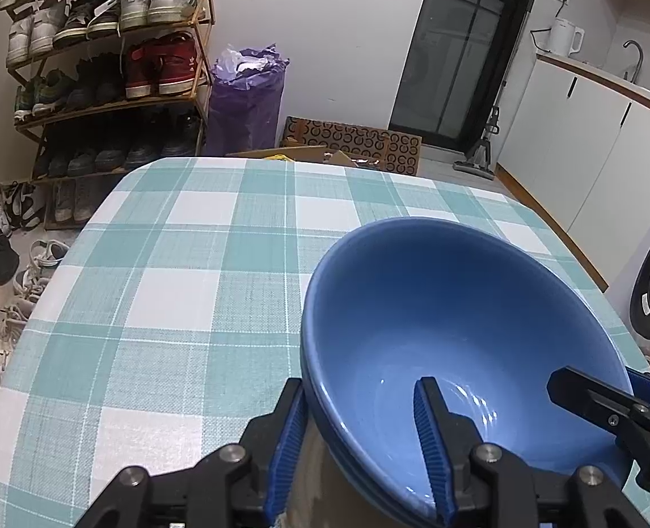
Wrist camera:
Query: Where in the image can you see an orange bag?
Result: Not in the image.
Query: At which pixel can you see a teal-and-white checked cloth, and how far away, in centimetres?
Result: x=184, y=271, 30.9 centimeters
